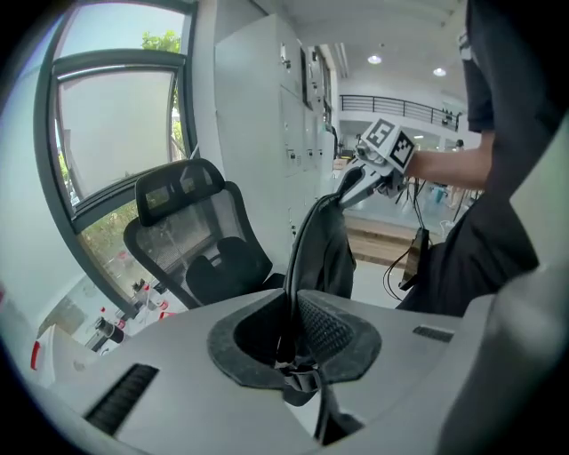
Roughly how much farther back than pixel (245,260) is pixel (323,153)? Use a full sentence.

Along the viewing axis, pixel (323,153) lies beyond pixel (245,260) by 645 mm.

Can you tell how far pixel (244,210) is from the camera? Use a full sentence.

Seen from the camera, pixel (244,210) lies at a depth of 646 mm.

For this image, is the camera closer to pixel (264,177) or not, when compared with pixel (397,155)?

No.

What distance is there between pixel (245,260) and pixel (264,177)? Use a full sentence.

Measured in 3D, the distance from pixel (245,260) to pixel (264,177) is 437 mm.

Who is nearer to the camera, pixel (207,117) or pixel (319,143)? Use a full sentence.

From the camera's viewpoint, the closer of pixel (207,117) and pixel (319,143) is pixel (207,117).

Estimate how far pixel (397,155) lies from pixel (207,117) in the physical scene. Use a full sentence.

Measured in 3D, the distance from pixel (207,117) to pixel (397,155) is 987 mm.

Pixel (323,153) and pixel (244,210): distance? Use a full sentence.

A straight line from pixel (323,153) to pixel (244,210) would be 1085 mm long.

